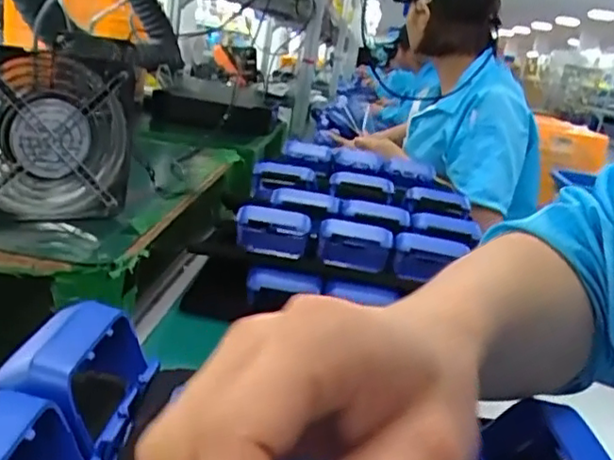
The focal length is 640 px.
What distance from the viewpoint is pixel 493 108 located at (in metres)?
1.196

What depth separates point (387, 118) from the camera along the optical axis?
2.831 metres

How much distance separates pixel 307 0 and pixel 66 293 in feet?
4.894

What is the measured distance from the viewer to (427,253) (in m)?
0.721

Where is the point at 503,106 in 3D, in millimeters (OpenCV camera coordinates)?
(365, -231, 1207)

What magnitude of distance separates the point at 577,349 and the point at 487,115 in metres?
0.896

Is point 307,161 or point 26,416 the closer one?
point 26,416

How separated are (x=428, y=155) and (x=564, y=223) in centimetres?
98.7

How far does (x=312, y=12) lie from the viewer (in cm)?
189.8

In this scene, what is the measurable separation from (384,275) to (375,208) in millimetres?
91

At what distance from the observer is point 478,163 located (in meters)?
1.268

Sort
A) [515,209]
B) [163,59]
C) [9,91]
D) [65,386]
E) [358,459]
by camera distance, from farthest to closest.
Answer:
[163,59]
[515,209]
[9,91]
[65,386]
[358,459]

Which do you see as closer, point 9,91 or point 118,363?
point 118,363

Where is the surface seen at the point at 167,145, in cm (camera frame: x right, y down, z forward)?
(-24.1, -14.6, 109.0)

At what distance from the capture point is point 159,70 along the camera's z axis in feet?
5.086

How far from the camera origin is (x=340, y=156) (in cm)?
110.0

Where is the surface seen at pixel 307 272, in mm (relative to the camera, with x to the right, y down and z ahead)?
(0, 47, 701)

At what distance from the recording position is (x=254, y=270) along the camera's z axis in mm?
682

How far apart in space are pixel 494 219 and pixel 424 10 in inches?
17.62

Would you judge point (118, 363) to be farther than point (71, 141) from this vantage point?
No

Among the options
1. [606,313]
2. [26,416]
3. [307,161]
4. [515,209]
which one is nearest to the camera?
[26,416]

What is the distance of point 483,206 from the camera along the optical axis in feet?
4.057

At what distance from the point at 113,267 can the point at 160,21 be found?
1.504 metres
